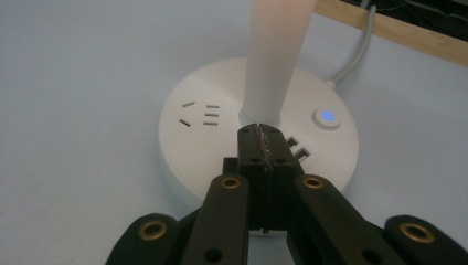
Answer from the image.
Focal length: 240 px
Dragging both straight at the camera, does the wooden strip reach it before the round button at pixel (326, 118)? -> no
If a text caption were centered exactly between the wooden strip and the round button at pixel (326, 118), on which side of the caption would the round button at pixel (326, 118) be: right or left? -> left
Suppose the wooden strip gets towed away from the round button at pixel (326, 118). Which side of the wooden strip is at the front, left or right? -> right
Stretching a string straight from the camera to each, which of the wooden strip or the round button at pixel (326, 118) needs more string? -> the wooden strip
